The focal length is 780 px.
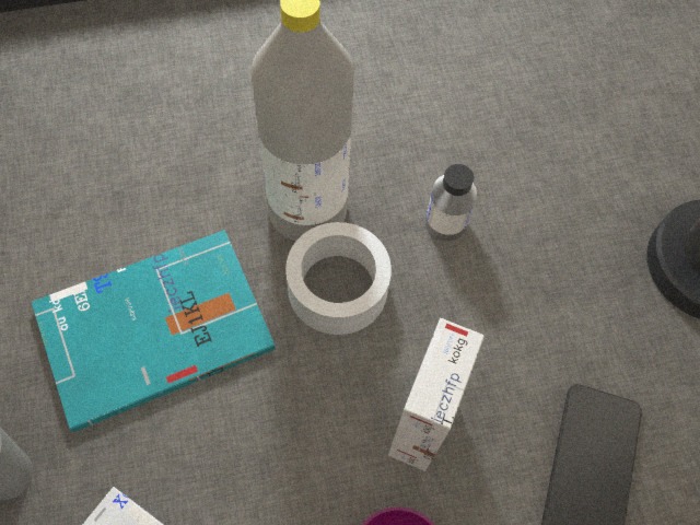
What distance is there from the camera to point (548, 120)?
933mm

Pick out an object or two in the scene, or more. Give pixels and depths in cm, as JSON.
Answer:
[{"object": "book", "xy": [150, 329], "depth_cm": 78.7}, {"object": "bottle", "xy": [303, 120], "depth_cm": 65.2}]

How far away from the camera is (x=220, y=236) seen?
0.836 m

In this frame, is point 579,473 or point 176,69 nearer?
point 579,473

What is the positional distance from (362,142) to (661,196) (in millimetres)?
348

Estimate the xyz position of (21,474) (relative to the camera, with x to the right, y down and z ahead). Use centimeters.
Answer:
(-29.6, 19.1, 70.0)

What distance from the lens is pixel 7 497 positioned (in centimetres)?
71.0

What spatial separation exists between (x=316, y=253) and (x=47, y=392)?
0.992 feet

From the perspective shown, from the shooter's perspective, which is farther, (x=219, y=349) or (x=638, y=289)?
(x=638, y=289)

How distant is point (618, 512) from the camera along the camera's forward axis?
72.7 cm

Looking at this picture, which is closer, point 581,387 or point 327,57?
point 327,57

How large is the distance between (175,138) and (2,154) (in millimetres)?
196

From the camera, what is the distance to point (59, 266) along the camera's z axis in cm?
83.0

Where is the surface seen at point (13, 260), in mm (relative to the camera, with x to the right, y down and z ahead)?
(-359, -2, 831)

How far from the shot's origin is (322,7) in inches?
39.42

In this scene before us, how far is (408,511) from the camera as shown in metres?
0.701

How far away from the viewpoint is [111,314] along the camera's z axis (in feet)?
2.603

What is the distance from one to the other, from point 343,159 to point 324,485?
310mm
